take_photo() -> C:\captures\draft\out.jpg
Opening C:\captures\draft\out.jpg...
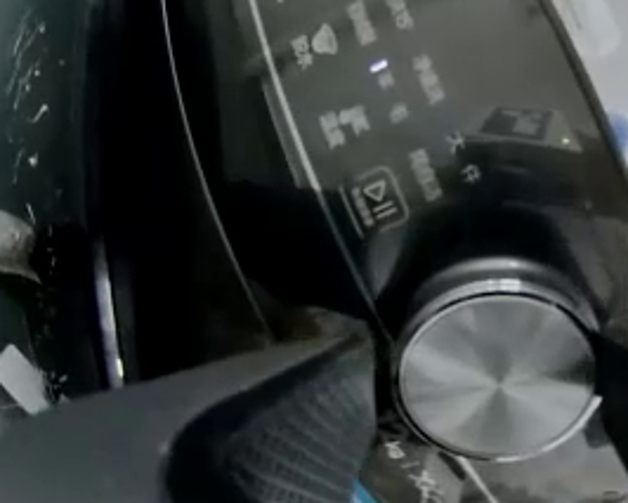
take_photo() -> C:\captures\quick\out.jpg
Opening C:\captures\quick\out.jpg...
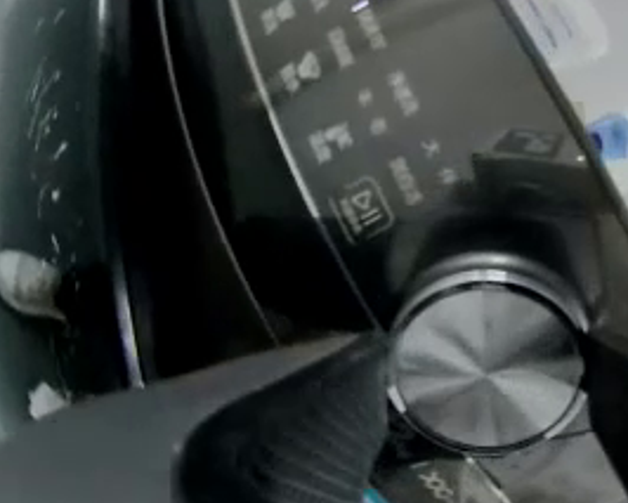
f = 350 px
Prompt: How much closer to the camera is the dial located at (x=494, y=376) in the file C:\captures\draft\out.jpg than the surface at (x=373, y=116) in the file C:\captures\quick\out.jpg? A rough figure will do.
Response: 24 millimetres

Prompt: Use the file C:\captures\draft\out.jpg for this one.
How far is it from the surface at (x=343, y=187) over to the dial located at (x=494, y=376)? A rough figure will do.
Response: 72 millimetres

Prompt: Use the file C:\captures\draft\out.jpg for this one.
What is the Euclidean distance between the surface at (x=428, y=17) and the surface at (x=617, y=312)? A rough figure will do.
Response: 114 millimetres

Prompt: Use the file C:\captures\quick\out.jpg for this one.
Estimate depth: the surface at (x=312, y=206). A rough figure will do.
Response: 131 millimetres

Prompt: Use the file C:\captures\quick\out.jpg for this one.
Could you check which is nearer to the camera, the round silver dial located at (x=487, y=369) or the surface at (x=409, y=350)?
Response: the round silver dial located at (x=487, y=369)

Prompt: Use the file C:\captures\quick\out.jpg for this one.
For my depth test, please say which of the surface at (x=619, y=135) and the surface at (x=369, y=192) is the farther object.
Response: the surface at (x=619, y=135)

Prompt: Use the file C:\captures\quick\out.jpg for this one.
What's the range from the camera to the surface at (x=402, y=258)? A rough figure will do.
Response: 118 millimetres

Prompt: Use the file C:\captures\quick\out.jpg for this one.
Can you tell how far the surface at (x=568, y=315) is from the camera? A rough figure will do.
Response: 94 millimetres

